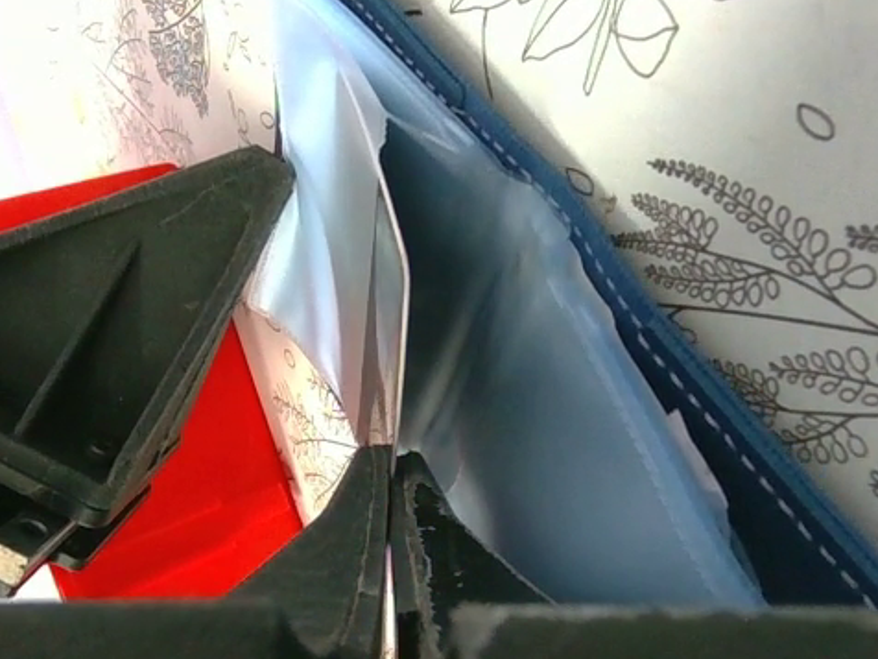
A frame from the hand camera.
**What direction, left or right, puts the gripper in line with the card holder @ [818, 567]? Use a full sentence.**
From the hand's current position, the card holder @ [818, 567] is to the right.

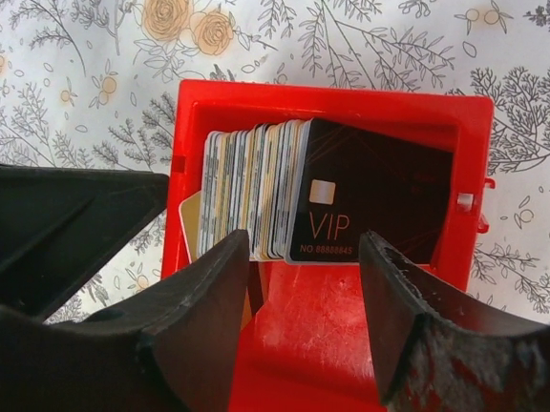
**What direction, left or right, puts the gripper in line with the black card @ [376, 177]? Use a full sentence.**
From the hand's current position, the black card @ [376, 177] is to the right.

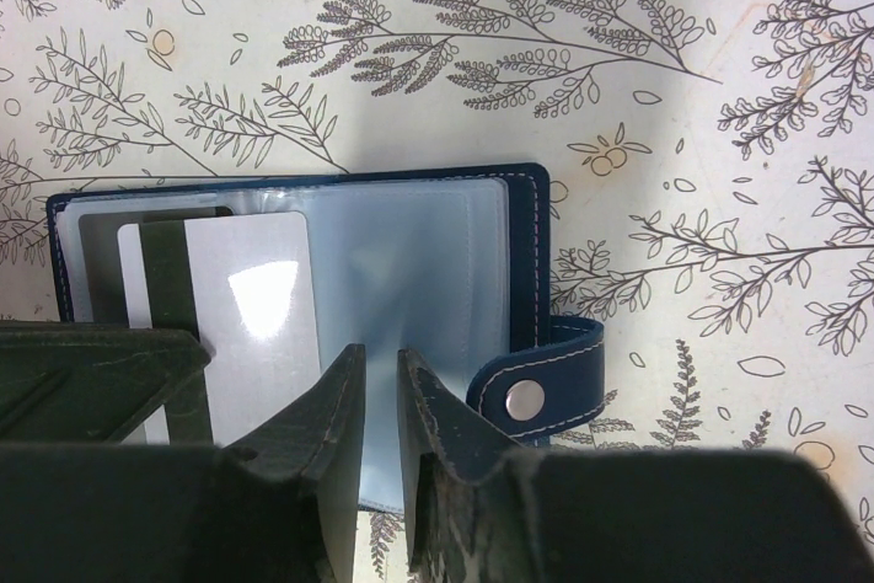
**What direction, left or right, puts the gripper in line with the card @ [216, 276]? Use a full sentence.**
From the hand's current position, the card @ [216, 276] is to the left.

